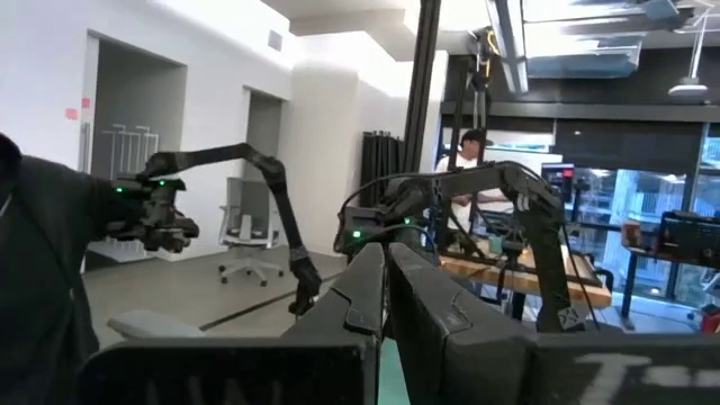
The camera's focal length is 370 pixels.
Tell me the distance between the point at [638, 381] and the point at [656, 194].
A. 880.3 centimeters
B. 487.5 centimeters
B
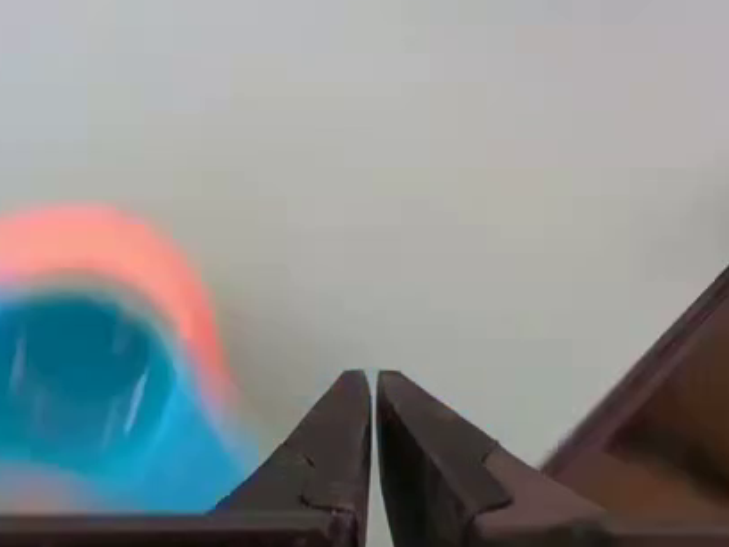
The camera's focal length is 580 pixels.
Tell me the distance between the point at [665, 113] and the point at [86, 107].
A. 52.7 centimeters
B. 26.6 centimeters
B
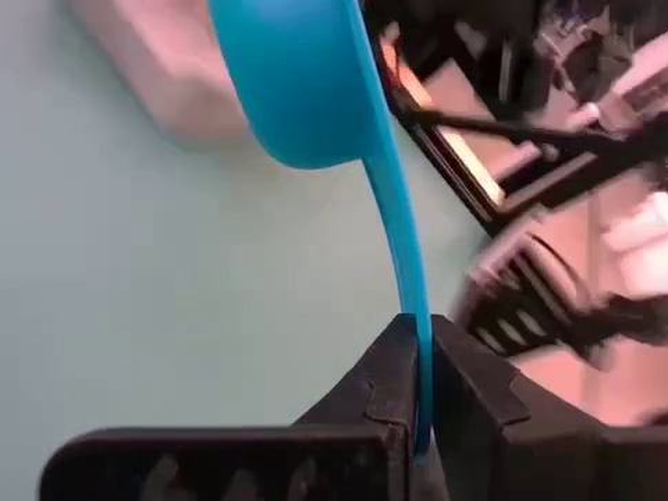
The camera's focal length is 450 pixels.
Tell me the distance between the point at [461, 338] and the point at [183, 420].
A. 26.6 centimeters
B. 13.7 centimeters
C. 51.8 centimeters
A
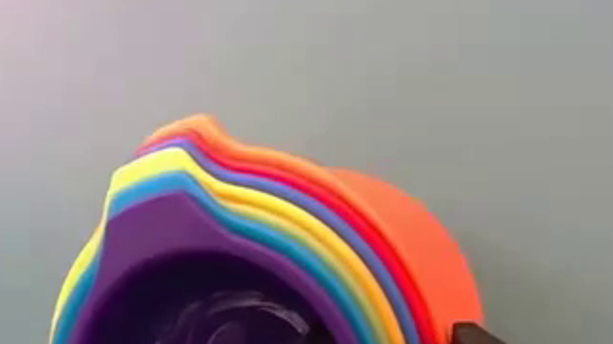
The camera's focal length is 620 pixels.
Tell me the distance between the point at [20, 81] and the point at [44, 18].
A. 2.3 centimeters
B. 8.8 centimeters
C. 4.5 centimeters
A
